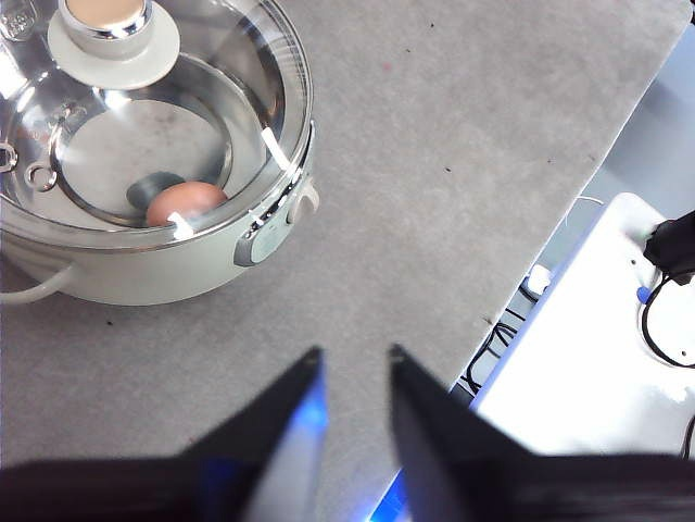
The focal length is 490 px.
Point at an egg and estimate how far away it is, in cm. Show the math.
Pixel: (189, 200)
Opposite edges: (147, 212), (221, 190)
Size in the image = √((221 − 147)² + (212 − 190)²) = 77 px
Physical size ≈ 5.3 cm
Depth = focal length × physical size / size in the image = 490 × 5.3 / 77 = 33.7 cm
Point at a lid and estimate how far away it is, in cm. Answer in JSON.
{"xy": [143, 106], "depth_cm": 42.8}
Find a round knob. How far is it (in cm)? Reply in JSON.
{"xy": [112, 29], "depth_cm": 25.8}
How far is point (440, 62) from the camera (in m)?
0.55
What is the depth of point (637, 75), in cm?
61.6
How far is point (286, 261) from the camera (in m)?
0.44
